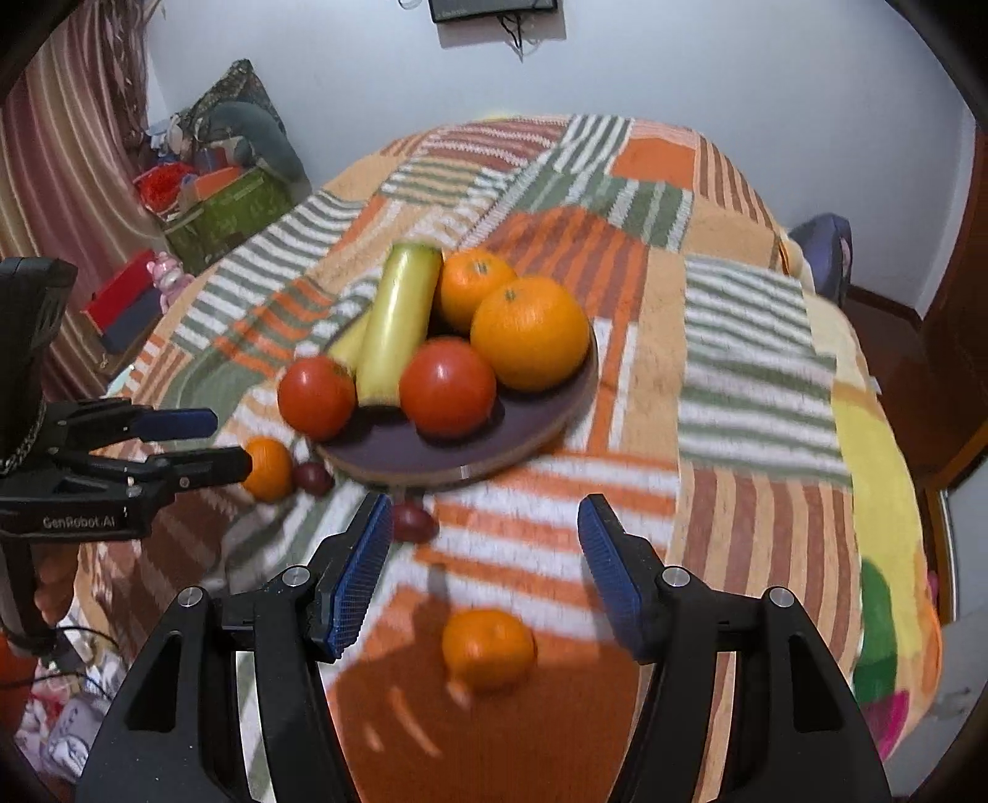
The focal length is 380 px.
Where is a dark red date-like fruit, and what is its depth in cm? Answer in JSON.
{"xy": [413, 522], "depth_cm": 16.8}
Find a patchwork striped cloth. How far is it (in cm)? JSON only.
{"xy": [735, 438], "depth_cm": 18.8}
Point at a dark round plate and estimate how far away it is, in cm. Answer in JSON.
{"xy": [378, 447], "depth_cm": 20.8}
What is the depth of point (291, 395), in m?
0.18
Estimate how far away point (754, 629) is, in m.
0.06
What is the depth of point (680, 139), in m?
0.45
